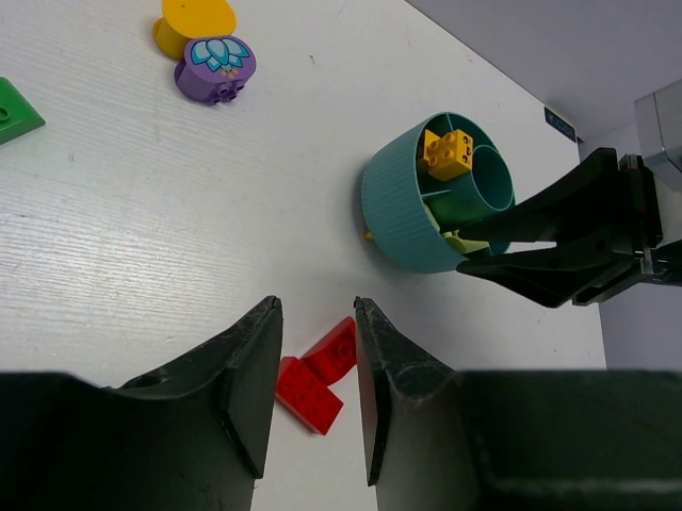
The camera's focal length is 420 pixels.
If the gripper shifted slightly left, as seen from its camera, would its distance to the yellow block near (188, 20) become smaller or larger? smaller
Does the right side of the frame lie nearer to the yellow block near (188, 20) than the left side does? no
